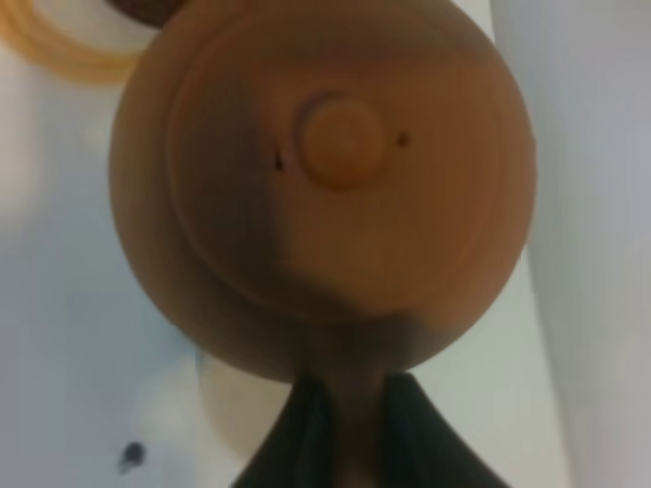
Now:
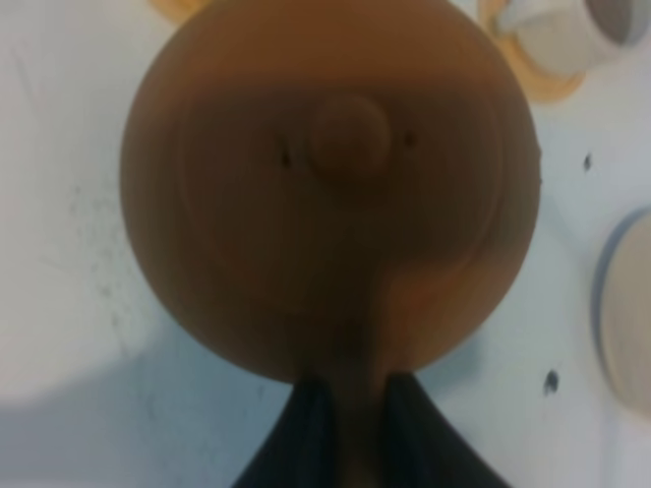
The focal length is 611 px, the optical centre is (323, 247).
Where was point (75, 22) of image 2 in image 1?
out of view
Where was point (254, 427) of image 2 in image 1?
out of view
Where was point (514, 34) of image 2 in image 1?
out of view
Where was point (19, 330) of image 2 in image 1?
out of view
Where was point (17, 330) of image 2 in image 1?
out of view
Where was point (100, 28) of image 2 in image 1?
out of view
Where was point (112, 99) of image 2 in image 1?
out of view
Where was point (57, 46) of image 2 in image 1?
out of view
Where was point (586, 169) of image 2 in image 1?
hidden
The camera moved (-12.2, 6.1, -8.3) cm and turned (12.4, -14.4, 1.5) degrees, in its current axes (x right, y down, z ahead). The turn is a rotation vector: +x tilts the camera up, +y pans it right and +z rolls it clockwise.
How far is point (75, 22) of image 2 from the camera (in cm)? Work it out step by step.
Match in image 1: out of view, so can't triangulate
Depth by eye: about 19.4 cm
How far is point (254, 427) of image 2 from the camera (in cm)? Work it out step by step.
Match in image 1: out of view, so can't triangulate
Depth by eye: about 21.4 cm
